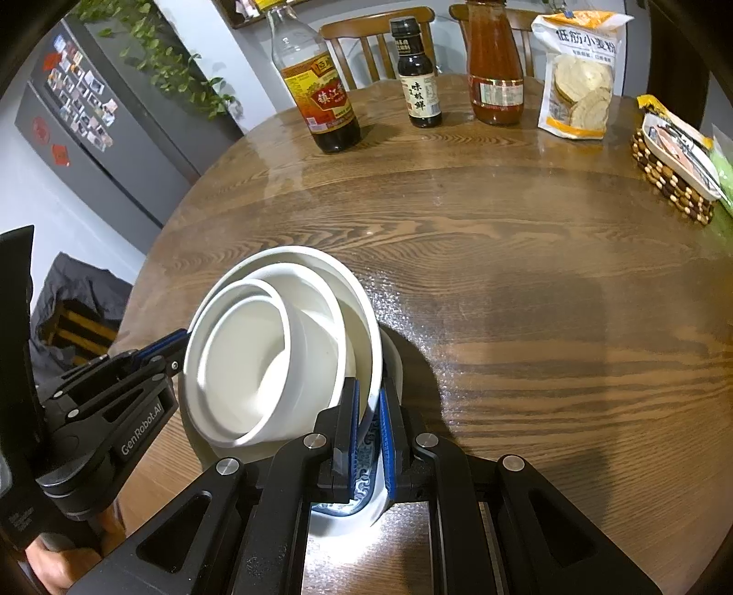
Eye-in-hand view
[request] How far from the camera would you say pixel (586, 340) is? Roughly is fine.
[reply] 0.16 m
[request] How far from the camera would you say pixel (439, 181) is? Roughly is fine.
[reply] 0.26 m
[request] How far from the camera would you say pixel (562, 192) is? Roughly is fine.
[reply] 0.21 m
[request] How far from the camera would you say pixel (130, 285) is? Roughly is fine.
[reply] 0.74 m
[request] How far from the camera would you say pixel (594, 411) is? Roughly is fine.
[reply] 0.13 m
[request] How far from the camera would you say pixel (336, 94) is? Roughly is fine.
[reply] 0.26 m
